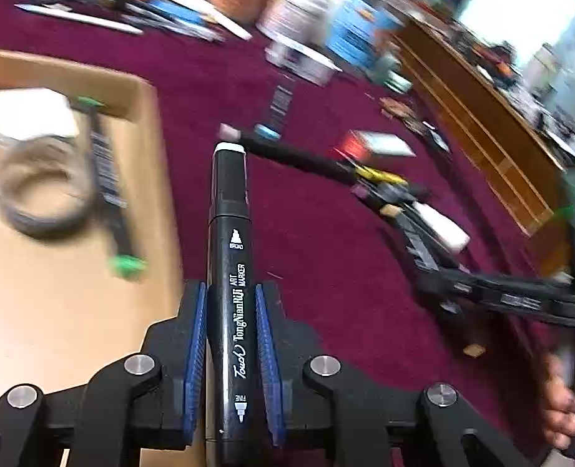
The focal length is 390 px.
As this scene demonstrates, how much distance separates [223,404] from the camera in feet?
0.318

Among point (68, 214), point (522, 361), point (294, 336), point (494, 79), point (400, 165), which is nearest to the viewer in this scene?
point (294, 336)

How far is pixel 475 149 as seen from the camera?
112.8 cm

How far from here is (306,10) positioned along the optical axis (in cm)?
51.0

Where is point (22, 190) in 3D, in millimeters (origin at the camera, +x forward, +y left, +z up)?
(189, 157, 23)

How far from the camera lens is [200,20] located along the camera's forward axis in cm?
44.3

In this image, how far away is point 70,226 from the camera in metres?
0.196

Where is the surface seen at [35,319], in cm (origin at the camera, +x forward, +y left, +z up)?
(15.5, 12.1, -4.6)

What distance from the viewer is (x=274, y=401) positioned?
7.7 cm

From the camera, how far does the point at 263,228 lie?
0.933 ft

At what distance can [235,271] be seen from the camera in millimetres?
122

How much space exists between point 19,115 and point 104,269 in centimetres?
11.5

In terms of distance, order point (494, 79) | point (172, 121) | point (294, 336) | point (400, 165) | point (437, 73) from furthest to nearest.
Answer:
point (437, 73), point (494, 79), point (400, 165), point (172, 121), point (294, 336)

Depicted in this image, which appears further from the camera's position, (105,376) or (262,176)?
(262,176)

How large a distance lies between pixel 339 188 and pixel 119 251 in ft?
0.766

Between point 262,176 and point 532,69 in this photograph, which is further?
point 532,69

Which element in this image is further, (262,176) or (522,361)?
(522,361)

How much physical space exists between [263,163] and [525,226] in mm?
1016

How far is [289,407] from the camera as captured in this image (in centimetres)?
7.6

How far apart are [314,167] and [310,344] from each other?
0.922ft

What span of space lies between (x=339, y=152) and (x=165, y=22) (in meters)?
0.271

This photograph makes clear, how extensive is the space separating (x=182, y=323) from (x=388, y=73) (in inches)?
25.47

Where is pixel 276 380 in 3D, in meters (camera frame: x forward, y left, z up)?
(0.082, 0.002, -0.033)
